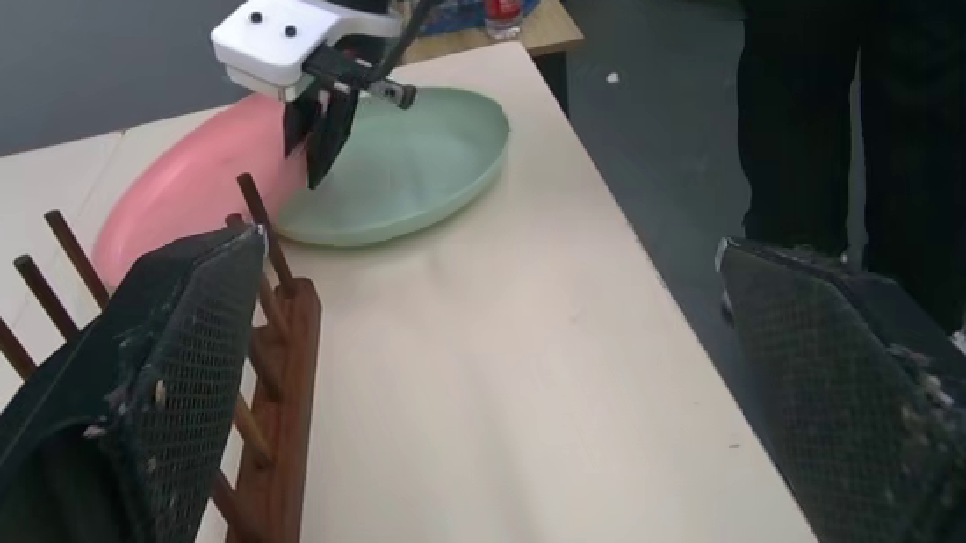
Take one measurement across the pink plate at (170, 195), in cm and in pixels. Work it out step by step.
Real size ≈ 10.1 cm
Endpoints: (104, 225), (281, 147)
Apparent size = √((281 - 104)² + (225 - 147)²) = 193 px
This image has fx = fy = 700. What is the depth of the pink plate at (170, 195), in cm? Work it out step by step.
Distance from the camera = focal length · real size / apparent size = 700 · 10.1 / 193 = 36.6 cm
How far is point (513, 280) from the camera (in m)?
0.378
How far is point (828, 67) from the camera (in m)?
0.873
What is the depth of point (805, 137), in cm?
93.2
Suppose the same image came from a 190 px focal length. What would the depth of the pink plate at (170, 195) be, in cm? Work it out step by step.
Distance from the camera = focal length · real size / apparent size = 190 · 10.1 / 193 = 9.9 cm
